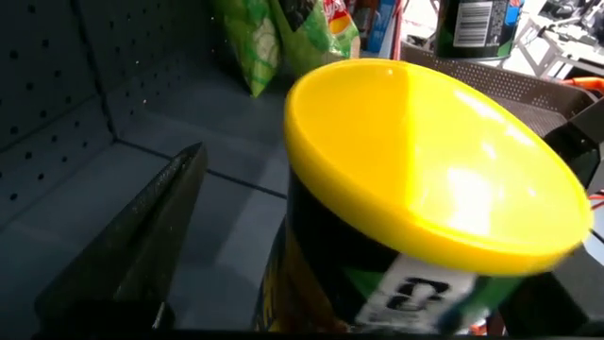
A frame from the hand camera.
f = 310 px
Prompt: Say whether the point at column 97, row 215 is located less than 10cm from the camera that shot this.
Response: Nope.

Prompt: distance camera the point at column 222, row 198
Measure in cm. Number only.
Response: 30.2

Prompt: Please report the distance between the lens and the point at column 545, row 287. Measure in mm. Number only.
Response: 75

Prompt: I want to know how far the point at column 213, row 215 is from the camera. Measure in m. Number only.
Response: 0.285

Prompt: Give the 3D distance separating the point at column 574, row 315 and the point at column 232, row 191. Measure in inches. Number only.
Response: 10.9

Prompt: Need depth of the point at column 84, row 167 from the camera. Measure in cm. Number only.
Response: 28.2

